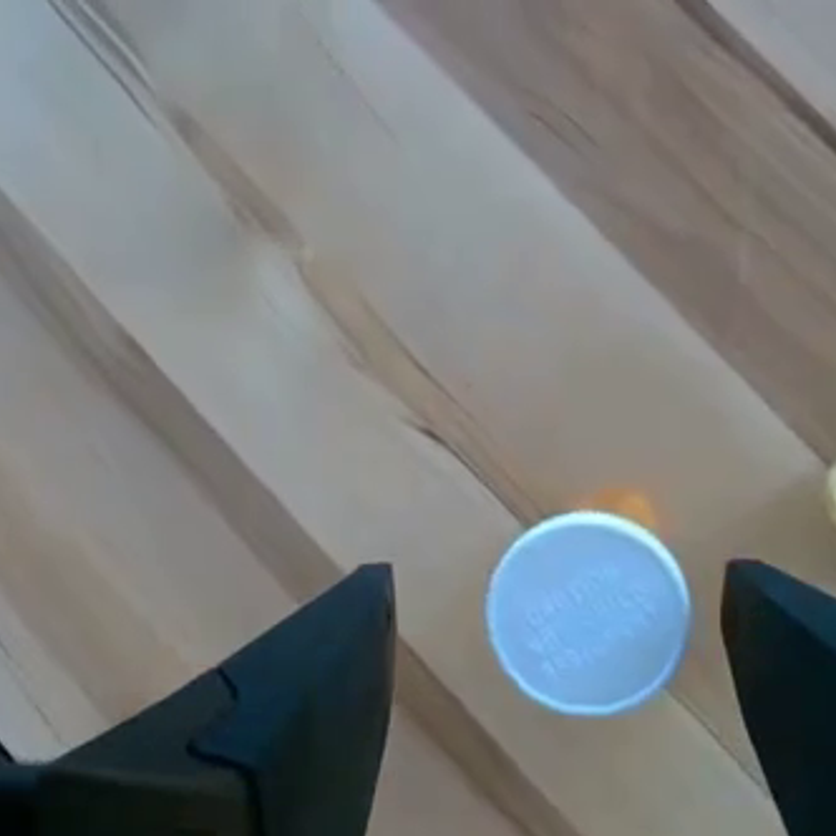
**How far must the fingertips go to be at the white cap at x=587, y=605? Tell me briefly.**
4 millimeters.

